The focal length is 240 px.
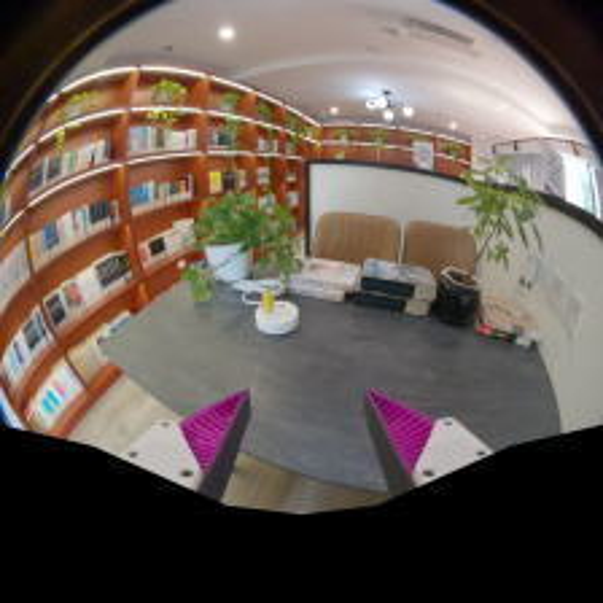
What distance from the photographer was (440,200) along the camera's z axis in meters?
1.268

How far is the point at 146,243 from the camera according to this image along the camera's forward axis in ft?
4.933

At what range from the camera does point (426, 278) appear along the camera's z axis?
569mm

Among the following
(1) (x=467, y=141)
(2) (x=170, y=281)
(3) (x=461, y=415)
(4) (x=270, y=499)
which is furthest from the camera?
(1) (x=467, y=141)

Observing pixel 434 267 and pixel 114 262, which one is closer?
pixel 434 267

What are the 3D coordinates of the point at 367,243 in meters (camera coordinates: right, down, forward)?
(0.306, -0.268, 1.053)

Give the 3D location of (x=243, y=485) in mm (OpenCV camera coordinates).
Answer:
(-265, 840, 788)

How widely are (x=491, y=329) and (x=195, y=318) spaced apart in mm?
780

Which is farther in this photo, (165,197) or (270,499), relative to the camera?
(165,197)

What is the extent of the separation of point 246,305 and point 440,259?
96.0cm

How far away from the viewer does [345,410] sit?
0.343 metres

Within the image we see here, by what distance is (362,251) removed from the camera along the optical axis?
42.28 inches

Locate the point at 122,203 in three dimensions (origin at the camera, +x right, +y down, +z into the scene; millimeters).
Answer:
(-1239, -673, 1147)

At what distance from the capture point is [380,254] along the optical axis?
1.043 metres

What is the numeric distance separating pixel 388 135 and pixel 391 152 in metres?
0.369

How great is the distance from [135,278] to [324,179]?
1.534 m

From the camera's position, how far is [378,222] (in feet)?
3.312

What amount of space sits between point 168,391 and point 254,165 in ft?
8.832

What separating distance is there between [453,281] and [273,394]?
48.4 cm

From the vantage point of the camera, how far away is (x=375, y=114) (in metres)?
3.211

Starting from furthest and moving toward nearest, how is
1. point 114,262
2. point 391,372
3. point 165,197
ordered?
point 165,197 → point 114,262 → point 391,372

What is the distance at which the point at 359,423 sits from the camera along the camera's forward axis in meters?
0.318

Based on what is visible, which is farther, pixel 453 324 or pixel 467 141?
pixel 467 141
